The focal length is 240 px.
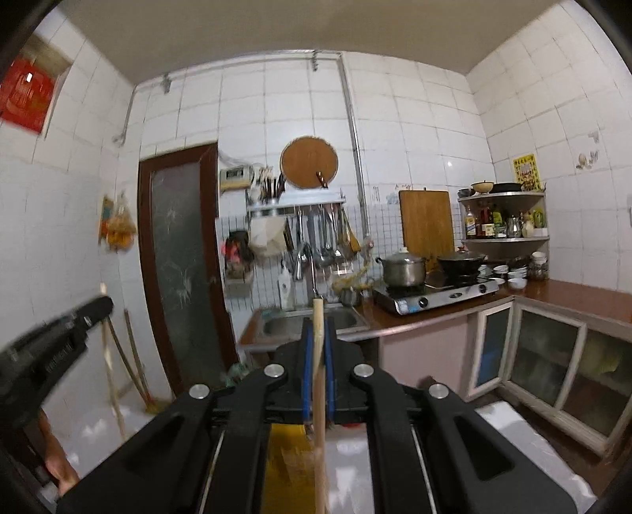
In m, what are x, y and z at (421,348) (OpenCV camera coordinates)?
(0.523, 0.445, 1.080)

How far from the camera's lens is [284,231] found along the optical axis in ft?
4.595

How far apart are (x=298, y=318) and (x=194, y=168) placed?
1.193 m

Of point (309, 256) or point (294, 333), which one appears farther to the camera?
point (309, 256)

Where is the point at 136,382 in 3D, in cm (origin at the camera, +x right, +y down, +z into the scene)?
(-132.4, 90.3, 125.4)

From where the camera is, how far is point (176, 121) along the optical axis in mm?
1362

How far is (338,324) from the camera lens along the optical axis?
111.6 centimetres

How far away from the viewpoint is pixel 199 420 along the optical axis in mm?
49

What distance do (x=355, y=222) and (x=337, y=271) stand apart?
13.27 inches

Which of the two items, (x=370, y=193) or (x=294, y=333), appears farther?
(x=370, y=193)

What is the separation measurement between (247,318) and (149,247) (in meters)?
0.868

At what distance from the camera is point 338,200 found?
1.446 m

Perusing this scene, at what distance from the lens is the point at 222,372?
1.533 meters

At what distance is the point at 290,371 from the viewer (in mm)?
78

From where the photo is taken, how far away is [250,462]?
39mm

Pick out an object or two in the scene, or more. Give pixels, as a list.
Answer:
- grey patterned tablecloth (525, 446)

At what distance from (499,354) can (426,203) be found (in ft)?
3.737

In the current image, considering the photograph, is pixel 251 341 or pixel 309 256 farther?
pixel 309 256
